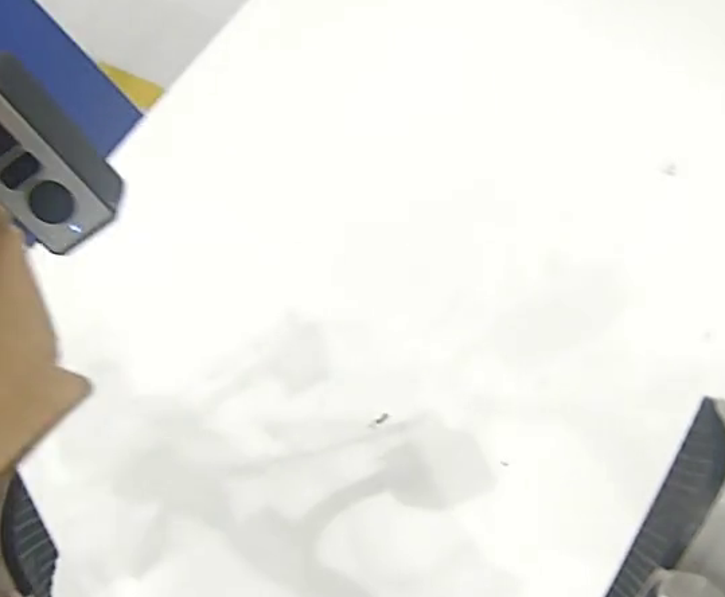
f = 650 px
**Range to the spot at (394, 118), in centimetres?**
Roughly 51.2 centimetres.

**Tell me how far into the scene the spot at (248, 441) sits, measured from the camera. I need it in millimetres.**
Roughly 395 millimetres.

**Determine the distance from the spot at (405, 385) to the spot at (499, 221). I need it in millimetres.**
Roughly 118 millimetres.

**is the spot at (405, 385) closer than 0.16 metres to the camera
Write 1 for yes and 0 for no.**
0

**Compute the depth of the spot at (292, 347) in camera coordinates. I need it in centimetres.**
Roughly 42.4 centimetres.

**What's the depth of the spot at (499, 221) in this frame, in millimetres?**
Roughly 409 millimetres.

